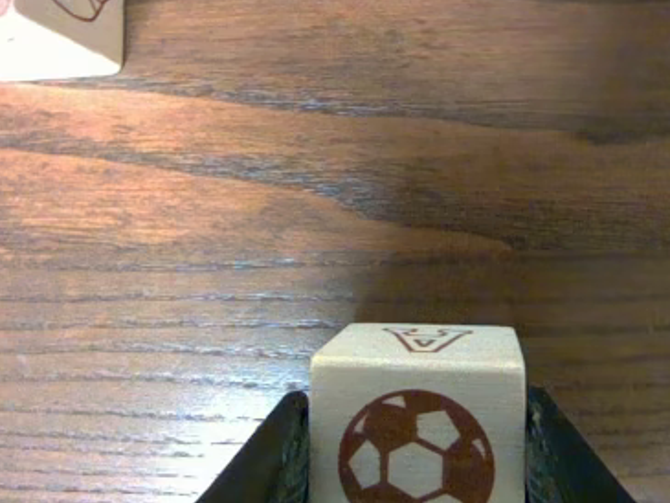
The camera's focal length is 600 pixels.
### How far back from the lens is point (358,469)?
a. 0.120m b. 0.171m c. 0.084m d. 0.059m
c. 0.084m

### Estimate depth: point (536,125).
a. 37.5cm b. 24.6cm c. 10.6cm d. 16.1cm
c. 10.6cm

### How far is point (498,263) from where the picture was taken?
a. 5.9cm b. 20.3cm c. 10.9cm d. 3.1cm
c. 10.9cm

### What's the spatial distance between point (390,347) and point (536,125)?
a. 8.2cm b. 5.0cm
b. 5.0cm

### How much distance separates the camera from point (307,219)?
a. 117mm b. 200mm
a. 117mm

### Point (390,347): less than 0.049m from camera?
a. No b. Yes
a. No

